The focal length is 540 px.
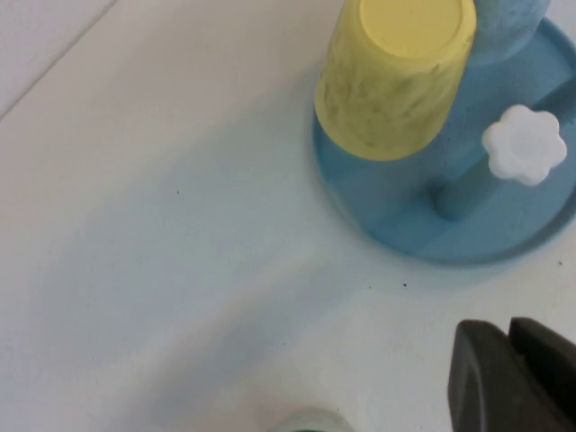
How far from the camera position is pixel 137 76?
0.41 m

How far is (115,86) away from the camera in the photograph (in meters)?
0.42

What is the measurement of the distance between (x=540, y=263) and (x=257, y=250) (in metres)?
0.19

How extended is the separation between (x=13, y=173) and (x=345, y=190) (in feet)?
0.82

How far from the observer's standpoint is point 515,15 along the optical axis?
0.30m

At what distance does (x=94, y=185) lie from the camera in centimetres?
40.8

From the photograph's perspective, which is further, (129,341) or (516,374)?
(129,341)

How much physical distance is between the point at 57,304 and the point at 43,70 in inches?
7.10

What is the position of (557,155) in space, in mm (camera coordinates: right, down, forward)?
(118, -29, 238)

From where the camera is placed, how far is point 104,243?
0.40m

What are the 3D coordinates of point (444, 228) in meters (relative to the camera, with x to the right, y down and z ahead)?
(0.107, 0.003, 0.367)

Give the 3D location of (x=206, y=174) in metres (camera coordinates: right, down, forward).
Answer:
(-0.057, -0.036, 0.398)

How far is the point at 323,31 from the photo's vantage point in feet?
1.33

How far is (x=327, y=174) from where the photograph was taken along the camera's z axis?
0.38 meters

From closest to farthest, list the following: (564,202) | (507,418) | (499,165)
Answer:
(507,418), (499,165), (564,202)

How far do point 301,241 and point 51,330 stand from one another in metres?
0.19

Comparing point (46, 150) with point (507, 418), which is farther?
point (46, 150)

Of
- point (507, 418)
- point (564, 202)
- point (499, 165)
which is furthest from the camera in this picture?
point (564, 202)

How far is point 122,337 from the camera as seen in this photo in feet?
1.28

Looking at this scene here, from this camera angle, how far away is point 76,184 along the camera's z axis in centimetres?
41.0

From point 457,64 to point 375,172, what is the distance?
125mm

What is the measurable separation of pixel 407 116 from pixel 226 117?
0.16 m

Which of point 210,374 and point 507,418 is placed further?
point 210,374
